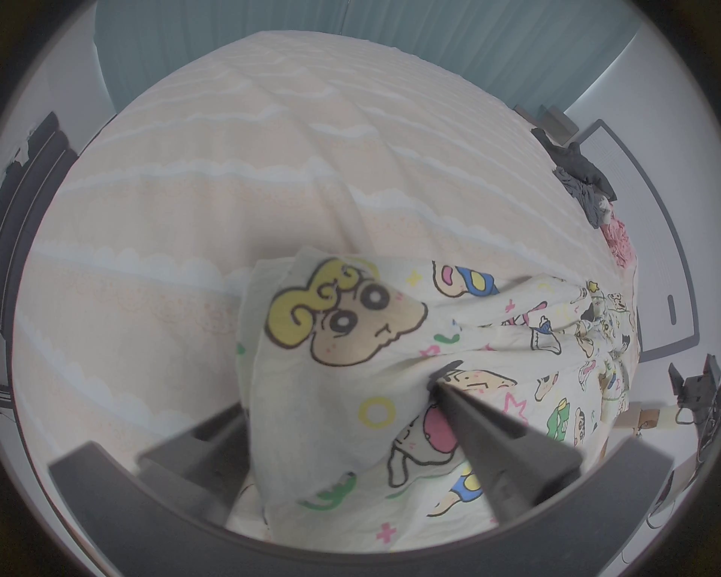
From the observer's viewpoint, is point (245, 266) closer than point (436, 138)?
Yes

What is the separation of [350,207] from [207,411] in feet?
0.429

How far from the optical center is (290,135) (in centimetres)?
12.3

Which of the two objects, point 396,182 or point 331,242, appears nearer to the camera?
point 331,242

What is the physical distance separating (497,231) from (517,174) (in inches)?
7.80

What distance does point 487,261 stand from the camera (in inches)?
5.22

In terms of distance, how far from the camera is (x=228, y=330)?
3.10 inches

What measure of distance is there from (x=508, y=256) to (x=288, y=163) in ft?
0.622

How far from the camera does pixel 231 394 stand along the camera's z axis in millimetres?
70

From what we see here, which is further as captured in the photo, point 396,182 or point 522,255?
point 522,255

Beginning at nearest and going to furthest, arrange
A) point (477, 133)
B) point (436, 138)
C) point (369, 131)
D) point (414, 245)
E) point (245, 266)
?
1. point (245, 266)
2. point (414, 245)
3. point (369, 131)
4. point (436, 138)
5. point (477, 133)

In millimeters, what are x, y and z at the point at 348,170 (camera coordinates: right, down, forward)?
(-8, -83, 124)

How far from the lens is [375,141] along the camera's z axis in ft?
0.474

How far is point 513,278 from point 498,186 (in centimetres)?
12.8

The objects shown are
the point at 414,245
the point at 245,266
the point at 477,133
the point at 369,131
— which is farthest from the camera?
the point at 477,133

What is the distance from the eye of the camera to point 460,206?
146 mm

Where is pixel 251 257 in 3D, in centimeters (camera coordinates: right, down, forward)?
(-5.6, -1.6, 9.2)

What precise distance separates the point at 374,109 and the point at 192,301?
0.827 feet

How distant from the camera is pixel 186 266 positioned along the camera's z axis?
0.081 metres

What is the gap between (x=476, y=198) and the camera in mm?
159

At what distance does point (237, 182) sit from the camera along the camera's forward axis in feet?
0.338

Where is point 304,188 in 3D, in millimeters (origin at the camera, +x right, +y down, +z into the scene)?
(-35, -62, 111)
